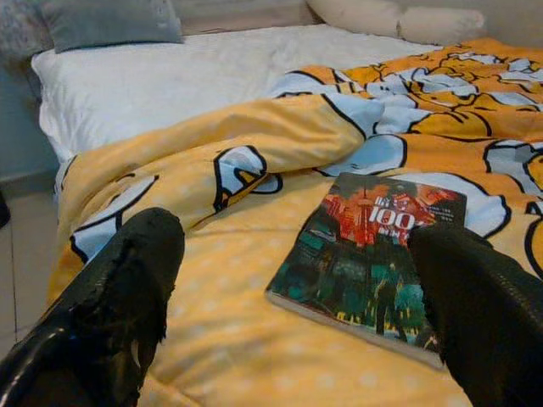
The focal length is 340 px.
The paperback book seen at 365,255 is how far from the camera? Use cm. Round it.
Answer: about 28 centimetres
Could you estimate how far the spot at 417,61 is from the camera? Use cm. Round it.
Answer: about 87 centimetres
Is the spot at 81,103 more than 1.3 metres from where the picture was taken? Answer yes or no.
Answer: no
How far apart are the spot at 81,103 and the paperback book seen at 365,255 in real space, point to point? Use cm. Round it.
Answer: about 68 centimetres
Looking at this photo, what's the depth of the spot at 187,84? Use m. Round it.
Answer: about 0.76 metres
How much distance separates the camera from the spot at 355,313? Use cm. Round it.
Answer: about 24 centimetres
